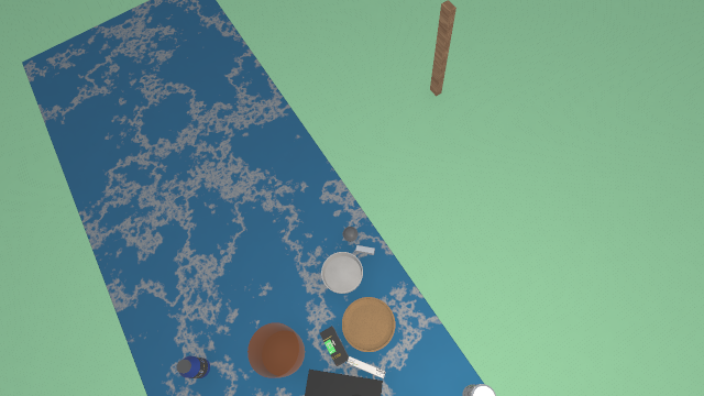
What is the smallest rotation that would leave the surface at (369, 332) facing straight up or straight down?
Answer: around 0 degrees
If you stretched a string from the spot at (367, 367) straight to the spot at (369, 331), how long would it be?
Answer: around 0.106 meters
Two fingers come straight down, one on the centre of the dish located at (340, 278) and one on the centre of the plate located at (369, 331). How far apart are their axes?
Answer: around 0.151 meters
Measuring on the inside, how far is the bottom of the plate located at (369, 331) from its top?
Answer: around 0.008 meters
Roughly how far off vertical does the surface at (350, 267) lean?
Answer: around 90 degrees
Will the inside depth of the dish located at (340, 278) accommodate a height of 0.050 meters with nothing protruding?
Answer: no
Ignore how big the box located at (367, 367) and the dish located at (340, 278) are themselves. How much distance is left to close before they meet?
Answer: around 0.161 meters
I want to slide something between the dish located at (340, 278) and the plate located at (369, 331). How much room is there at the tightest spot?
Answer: around 0.026 meters
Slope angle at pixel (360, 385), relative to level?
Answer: around 0 degrees
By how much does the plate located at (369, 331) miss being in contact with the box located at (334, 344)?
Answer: around 0.014 meters
